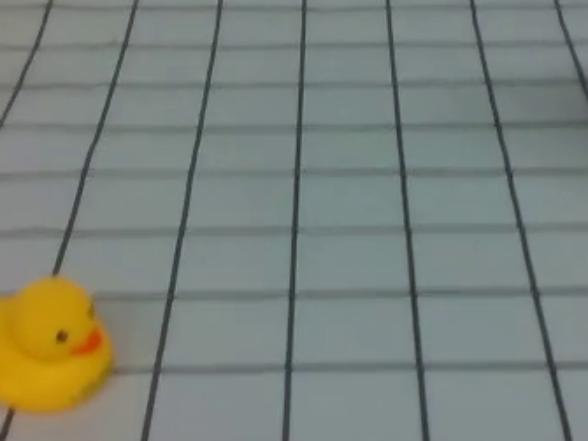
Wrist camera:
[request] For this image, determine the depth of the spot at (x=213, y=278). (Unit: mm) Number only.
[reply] 398
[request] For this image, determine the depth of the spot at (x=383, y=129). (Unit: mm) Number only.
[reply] 472
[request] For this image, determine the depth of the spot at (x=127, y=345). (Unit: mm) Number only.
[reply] 372
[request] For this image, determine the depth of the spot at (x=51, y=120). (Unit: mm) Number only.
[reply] 481
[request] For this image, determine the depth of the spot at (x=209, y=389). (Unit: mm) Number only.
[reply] 356
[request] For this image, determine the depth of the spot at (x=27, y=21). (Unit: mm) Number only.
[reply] 548
